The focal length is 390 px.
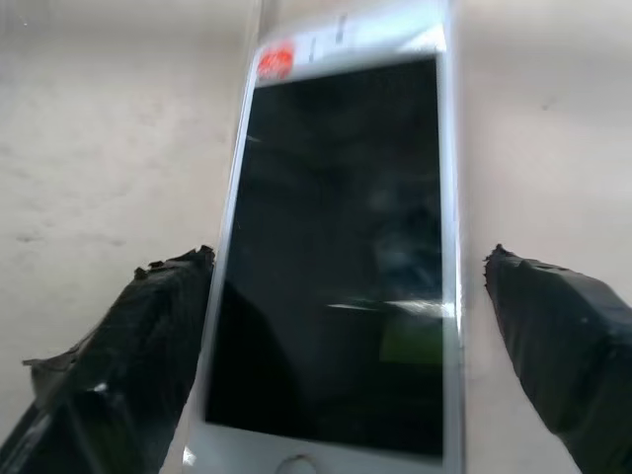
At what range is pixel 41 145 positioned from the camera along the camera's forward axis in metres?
0.115

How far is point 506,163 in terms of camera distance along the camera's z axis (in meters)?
0.108

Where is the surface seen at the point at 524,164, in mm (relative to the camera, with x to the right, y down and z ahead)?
(60, -20, 108)

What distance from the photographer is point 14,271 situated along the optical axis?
0.107 meters

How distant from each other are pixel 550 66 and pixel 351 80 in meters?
0.063

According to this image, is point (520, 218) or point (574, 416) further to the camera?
point (520, 218)

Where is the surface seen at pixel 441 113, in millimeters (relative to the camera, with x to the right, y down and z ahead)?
(31, -30, 93)

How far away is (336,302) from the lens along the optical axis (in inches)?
3.36

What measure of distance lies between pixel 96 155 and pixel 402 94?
0.290 feet

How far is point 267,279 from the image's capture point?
9.1 centimetres

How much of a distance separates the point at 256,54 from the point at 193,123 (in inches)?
1.13

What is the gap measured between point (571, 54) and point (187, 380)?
0.139m

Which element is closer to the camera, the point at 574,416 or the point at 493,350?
the point at 574,416

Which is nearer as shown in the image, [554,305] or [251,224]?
[554,305]

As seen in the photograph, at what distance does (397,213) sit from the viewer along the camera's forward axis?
0.290 feet

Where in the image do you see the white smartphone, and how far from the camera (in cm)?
(340, 257), 8.9 cm

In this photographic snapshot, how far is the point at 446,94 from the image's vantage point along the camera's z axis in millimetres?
94

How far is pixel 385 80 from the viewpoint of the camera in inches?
3.90
